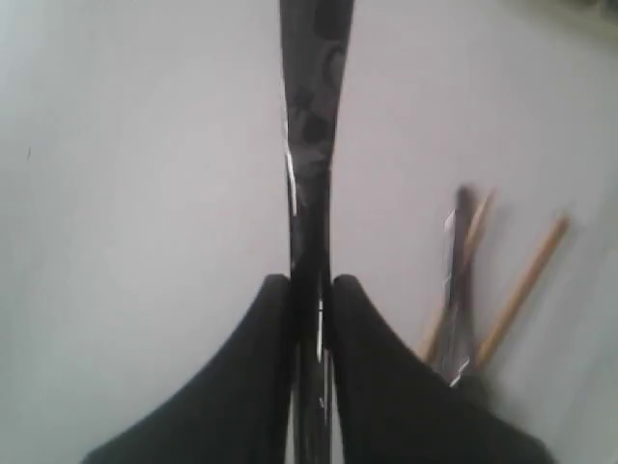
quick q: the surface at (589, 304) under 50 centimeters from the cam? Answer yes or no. yes
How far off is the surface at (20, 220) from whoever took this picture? 37.3 centimeters
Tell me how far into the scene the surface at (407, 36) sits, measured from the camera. 34.8 centimeters
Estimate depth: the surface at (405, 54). 34.7 centimeters
